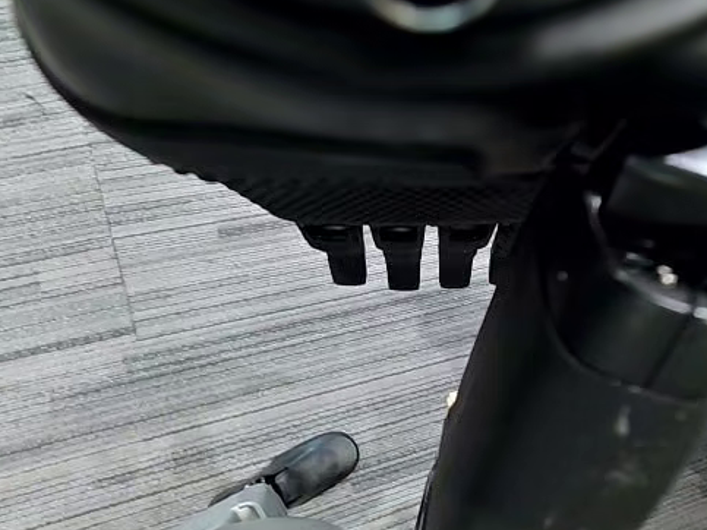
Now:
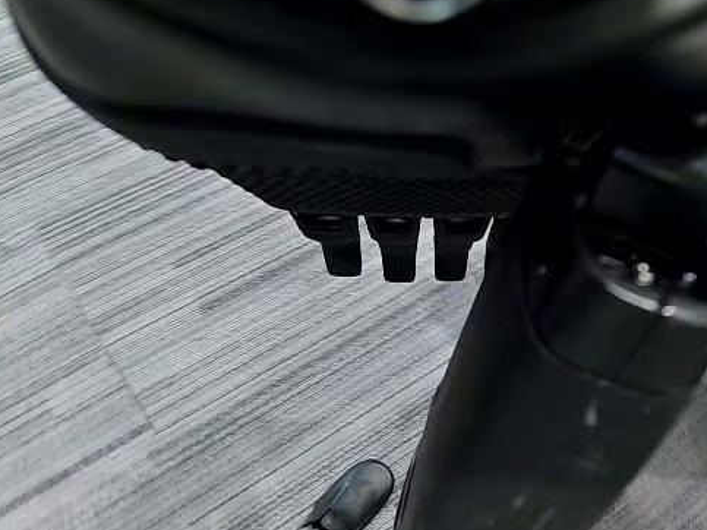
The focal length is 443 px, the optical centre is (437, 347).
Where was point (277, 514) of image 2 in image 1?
[233, 457]
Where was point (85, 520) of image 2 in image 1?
[39, 403]
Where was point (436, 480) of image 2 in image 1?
on the gripper
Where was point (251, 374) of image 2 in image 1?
[249, 311]
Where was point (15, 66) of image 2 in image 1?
out of view
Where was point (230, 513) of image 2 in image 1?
[187, 441]
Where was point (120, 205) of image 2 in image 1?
hidden
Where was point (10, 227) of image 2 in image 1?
hidden
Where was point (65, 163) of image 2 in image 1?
hidden
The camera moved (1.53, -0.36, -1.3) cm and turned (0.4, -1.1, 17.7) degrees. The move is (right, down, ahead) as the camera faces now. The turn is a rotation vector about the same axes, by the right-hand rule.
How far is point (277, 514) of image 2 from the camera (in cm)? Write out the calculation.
In image 1: (233, 457)
Lens distortion: small
Without the rotation = (233, 457) rotated by (-0.4, 1.1, -17.7) degrees = (286, 515)
Disparity in x = 286 - 277 = 9 px, too small to triangulate
Depth ≈ 57.1 cm
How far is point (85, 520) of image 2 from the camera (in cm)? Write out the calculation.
In image 1: (39, 403)
Lens distortion: small
Without the rotation = (39, 403) rotated by (-0.4, 1.1, -17.7) degrees = (89, 521)
Disparity in x = 89 - 85 = 4 px, too small to triangulate
Depth ≈ 54.0 cm
